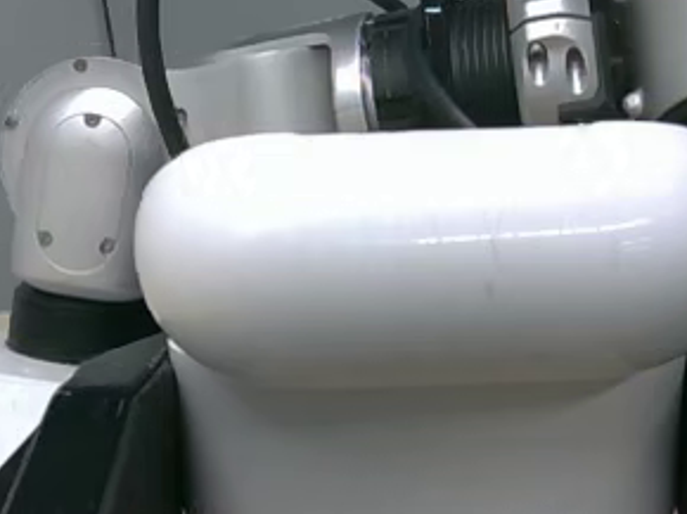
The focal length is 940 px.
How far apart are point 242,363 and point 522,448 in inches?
1.12

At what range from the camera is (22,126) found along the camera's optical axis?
0.877ft

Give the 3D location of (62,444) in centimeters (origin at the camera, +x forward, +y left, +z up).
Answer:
(7.4, 2.3, -1.5)

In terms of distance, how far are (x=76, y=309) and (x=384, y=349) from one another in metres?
0.203

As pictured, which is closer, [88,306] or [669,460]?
[669,460]

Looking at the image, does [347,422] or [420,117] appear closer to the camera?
[347,422]

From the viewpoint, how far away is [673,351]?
77 millimetres

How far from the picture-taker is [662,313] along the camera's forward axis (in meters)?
0.074

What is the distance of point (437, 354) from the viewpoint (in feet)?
0.250

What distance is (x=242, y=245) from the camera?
2.90 inches

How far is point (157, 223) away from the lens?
7.7 cm

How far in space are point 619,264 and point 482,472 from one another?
0.026 m

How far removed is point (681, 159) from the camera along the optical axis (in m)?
0.077

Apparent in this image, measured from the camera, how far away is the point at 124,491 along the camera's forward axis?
0.235 feet

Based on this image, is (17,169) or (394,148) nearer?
(394,148)

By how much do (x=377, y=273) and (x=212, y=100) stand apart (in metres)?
0.203

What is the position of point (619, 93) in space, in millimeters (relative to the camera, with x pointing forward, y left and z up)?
(246, -72, 42)

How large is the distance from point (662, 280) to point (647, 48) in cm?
18.2

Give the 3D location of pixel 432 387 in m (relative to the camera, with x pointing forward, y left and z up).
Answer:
(0.085, -0.008, -0.012)

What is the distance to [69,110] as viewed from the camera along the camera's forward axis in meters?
0.259
